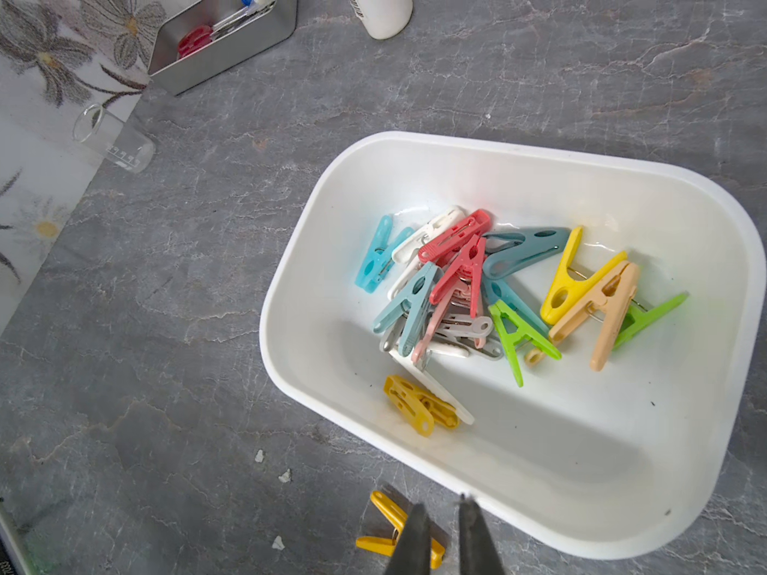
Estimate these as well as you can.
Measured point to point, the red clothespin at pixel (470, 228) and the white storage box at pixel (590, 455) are 15 cm apart.
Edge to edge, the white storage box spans 16 cm.
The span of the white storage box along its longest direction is 24 cm.
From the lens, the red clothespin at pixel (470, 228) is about 25 cm away.
